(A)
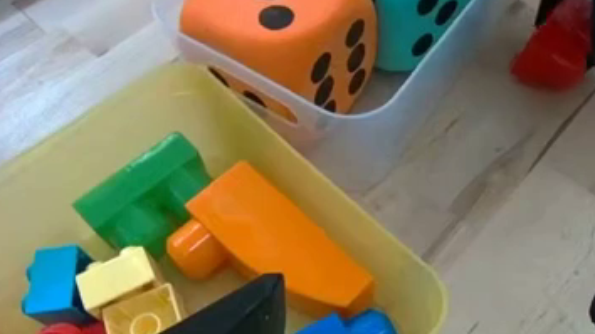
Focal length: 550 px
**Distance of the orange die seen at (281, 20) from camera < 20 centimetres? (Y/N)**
N.

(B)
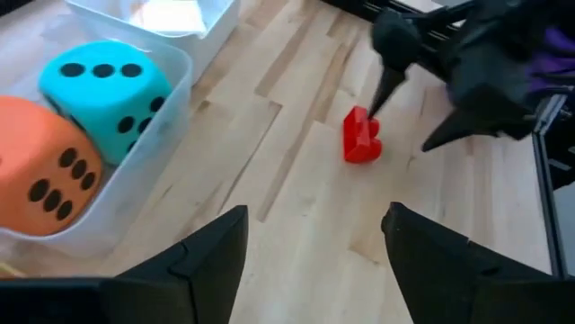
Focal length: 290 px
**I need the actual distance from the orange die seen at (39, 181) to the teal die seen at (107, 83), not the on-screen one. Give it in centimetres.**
8.8 centimetres.

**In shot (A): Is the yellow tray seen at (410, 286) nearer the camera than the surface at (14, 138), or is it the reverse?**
The yellow tray seen at (410, 286).

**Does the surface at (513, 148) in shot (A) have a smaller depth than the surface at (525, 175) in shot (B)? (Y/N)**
Y.

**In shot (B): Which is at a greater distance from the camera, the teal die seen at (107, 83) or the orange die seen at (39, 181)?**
The teal die.

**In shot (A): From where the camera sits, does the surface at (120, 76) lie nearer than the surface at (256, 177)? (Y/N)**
N.

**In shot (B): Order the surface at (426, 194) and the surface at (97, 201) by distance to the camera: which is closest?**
The surface at (97, 201).

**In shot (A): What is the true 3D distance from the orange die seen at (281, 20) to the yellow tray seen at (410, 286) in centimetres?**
13.9 centimetres.

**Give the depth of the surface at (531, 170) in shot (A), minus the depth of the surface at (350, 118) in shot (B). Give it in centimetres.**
-5.4 centimetres.

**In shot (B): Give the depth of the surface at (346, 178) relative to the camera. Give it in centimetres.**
33.7 centimetres.

